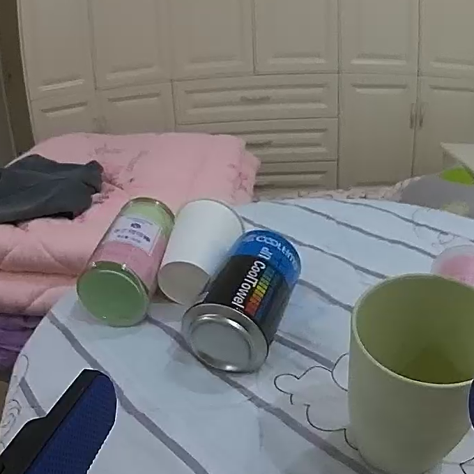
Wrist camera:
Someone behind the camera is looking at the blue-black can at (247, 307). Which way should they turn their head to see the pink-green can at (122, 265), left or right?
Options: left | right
left

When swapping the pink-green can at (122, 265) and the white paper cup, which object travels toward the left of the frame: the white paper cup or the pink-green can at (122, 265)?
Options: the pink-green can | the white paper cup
the white paper cup

